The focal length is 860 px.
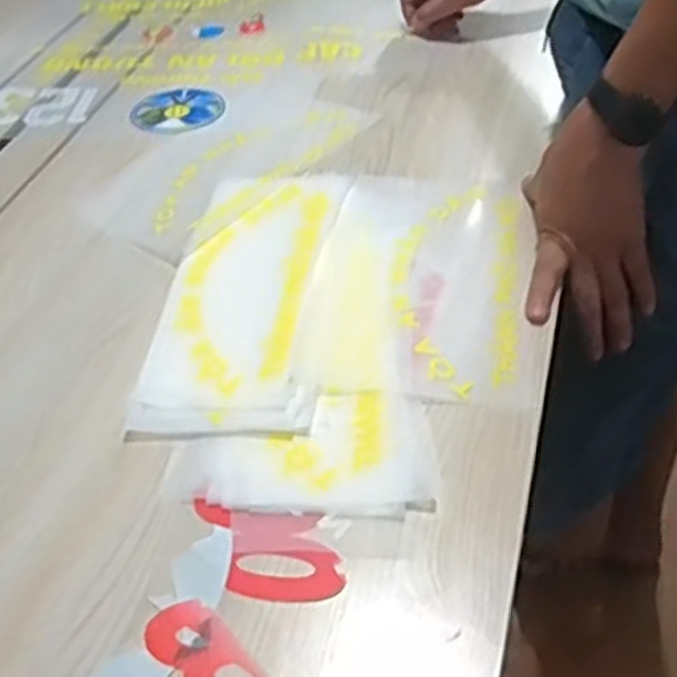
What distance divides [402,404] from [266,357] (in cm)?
11.2

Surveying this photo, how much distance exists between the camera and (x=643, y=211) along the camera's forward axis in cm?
69.7

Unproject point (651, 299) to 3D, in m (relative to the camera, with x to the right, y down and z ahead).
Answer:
(0.260, -0.032, 0.735)

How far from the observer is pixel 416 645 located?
0.473 m

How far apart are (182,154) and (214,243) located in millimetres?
184

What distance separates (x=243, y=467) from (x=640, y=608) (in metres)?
0.951

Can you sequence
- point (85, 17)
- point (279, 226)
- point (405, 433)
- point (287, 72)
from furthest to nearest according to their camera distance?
point (85, 17)
point (287, 72)
point (279, 226)
point (405, 433)

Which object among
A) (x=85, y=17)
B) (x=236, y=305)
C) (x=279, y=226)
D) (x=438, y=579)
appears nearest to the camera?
(x=438, y=579)

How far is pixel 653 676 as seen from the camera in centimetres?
119.1

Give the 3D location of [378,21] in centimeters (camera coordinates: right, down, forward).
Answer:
(5.0, -39.4, 111.0)

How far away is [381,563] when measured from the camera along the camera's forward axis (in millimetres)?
515

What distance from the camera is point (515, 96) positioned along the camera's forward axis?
975 mm

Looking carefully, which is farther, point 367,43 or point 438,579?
point 367,43

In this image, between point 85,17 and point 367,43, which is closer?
point 367,43

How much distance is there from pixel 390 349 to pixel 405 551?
0.564 ft

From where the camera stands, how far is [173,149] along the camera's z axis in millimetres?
913

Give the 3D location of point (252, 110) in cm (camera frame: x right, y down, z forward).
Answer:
(-9.4, -24.9, 96.3)

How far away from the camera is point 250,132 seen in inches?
36.65

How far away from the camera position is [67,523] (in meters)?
0.544

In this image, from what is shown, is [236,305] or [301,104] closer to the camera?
[236,305]

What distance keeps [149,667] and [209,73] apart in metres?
0.767

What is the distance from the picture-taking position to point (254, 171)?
868mm

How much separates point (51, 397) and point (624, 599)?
3.196ft
